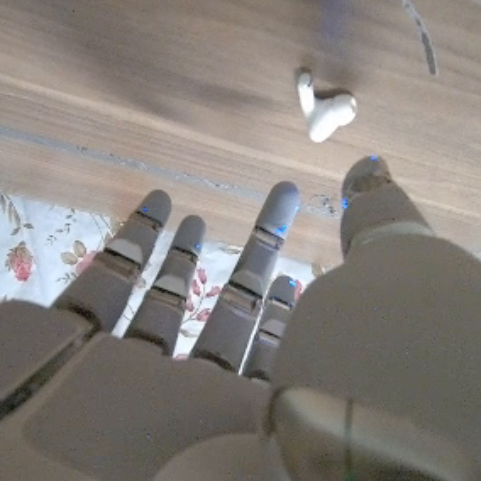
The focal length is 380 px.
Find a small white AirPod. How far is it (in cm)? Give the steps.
Pixel: (327, 112)
Endpoints: (302, 109), (351, 96)
Size in the image = sqrt((351 - 302)**2 + (109 - 96)**2) = 51 px
Real size ~ 2.2 cm
Depth = focal length * real size / size in the image = 380 * 2.2 / 51 = 16.4 cm
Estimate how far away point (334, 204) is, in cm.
30.6
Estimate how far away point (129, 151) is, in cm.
27.6
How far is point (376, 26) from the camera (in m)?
0.124
